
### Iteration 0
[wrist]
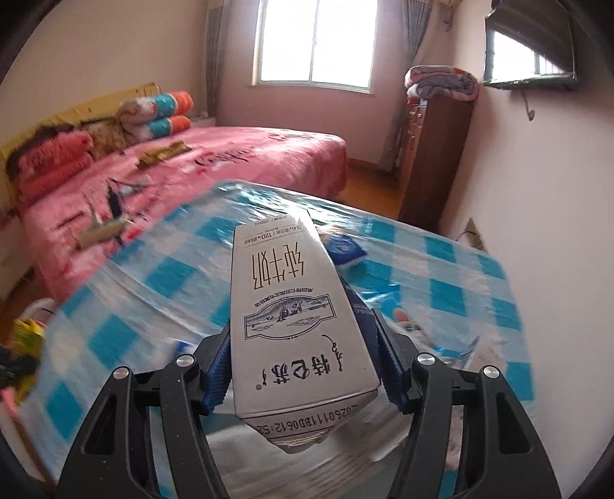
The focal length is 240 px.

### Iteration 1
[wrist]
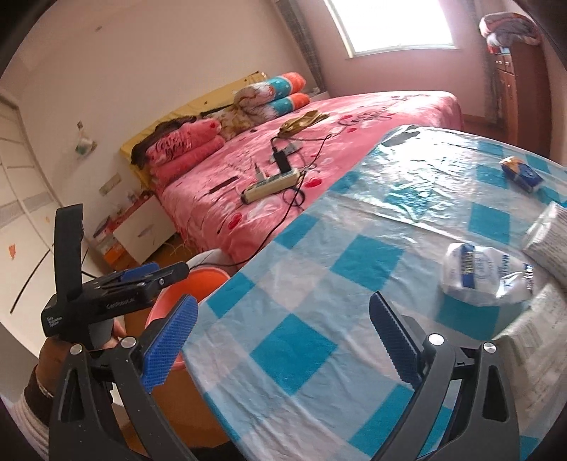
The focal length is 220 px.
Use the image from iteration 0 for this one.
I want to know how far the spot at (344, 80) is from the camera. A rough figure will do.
The spot at (344, 80) sits about 2.05 m away.
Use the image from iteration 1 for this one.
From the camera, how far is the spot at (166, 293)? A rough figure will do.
Its depth is about 0.41 m.
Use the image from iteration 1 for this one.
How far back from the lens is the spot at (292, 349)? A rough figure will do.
Roughly 0.16 m from the viewpoint.
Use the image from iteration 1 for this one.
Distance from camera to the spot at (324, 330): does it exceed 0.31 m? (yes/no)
no
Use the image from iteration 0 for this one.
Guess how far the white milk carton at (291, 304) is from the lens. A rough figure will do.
It's roughly 0.10 m from the lens.
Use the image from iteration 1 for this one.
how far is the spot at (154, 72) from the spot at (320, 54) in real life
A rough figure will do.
~2.12 m
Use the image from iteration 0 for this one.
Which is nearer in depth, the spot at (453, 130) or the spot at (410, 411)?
The spot at (410, 411).
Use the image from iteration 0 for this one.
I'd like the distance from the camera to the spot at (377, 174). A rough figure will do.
Maybe 2.31 m.
